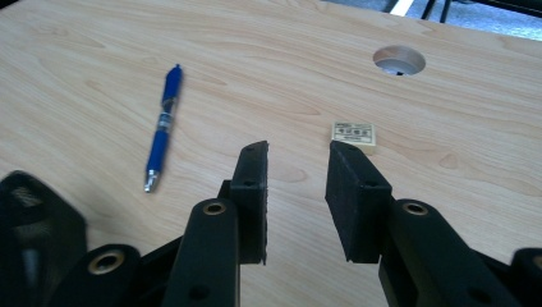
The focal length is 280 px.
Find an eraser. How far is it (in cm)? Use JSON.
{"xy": [353, 133], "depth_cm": 20.9}
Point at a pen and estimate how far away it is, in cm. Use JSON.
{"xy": [161, 125], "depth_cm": 23.1}
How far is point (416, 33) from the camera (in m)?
0.301
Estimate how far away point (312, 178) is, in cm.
20.4
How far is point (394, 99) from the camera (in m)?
0.245
